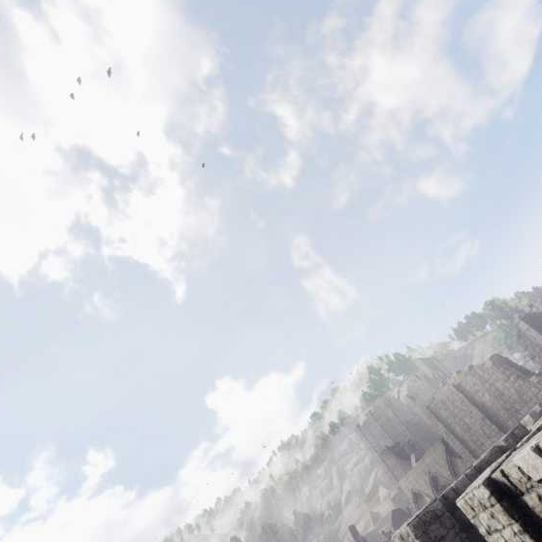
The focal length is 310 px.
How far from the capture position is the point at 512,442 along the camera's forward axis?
396 inches

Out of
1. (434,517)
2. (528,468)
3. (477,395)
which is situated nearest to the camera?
(528,468)

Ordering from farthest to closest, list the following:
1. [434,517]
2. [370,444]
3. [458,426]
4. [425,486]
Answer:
1. [370,444]
2. [425,486]
3. [458,426]
4. [434,517]

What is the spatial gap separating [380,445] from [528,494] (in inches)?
2609

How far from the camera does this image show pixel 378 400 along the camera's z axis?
201 ft

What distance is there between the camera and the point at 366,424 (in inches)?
2511

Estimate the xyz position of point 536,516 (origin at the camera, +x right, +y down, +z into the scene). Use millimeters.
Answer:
(4625, 4246, 5144)

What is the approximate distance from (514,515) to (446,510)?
4.01m

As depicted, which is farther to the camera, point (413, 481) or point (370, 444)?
point (370, 444)

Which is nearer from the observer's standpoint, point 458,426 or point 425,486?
point 458,426

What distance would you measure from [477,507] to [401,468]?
51.8m

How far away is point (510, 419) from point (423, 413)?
9.03 m

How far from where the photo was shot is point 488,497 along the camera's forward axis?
5631 mm

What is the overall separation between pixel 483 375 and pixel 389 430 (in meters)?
40.3

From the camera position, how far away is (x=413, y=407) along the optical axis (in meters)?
55.7

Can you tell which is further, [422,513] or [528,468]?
[422,513]

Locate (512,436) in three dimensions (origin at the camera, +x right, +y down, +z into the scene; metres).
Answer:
(8.33, 5.69, 10.23)

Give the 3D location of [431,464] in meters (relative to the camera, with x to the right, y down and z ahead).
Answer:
(17.89, 21.33, 33.23)

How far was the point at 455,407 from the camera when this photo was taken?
96.6 feet

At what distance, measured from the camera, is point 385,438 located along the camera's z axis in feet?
196

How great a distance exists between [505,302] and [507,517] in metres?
70.1

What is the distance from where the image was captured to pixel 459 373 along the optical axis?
28.3 metres

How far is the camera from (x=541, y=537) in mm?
5062
